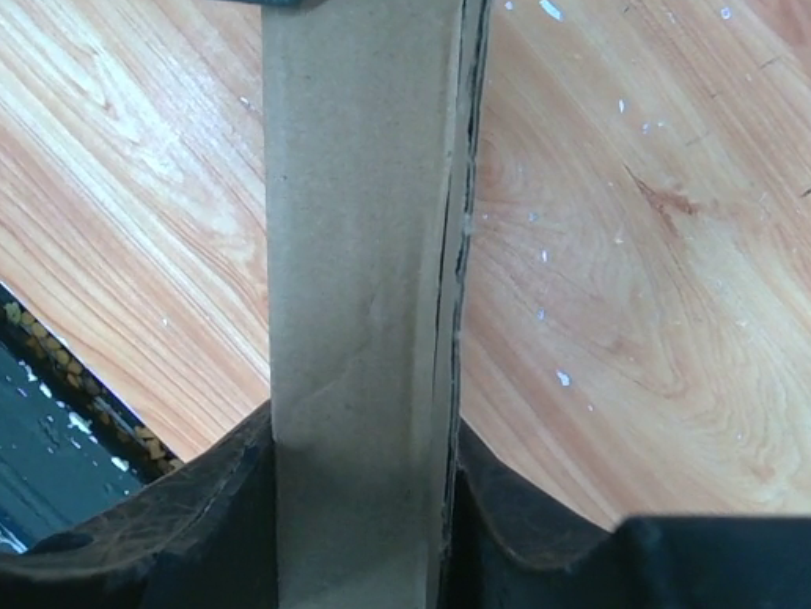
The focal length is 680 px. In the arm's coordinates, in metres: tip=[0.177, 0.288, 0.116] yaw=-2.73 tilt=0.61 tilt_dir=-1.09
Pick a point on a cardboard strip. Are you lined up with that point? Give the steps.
Cardboard strip: pixel (371, 55)
Going straight down, the gripper lands at: (359, 416)
Gap right in the image ~ 0.008 m
Gap up in the image ~ 0.070 m
Image right, in the arm's axes = (cos(yaw), sin(yaw)) = (cos(-2.73), sin(-2.73)) = (-0.916, -0.400)
Image up, in the arm's axes = (-sin(yaw), cos(yaw)) = (0.400, -0.916)
Move = gap right * image right + gap up * image up = 0.008 * (-0.916, -0.400) + 0.070 * (0.400, -0.916) = (0.021, -0.067) m
Goal = tip + move = (0.177, 0.288) + (0.021, -0.067) = (0.198, 0.221) m
Distance to move = sqrt(0.021**2 + (-0.067)**2) = 0.070 m
Lined up (within 0.02 m)? 0.070 >= 0.02, so no
